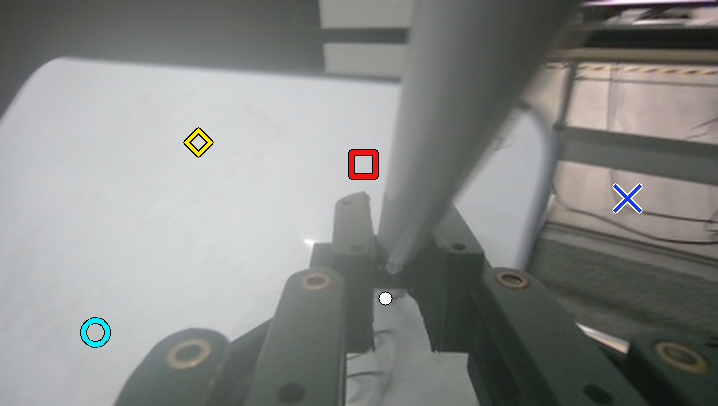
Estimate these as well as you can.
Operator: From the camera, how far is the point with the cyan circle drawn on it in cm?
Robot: 17 centimetres
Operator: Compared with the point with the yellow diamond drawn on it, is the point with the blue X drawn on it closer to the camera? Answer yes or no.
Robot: no
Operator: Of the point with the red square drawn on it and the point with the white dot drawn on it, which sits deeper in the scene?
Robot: the point with the red square drawn on it
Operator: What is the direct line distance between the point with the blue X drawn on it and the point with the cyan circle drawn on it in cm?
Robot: 191 centimetres
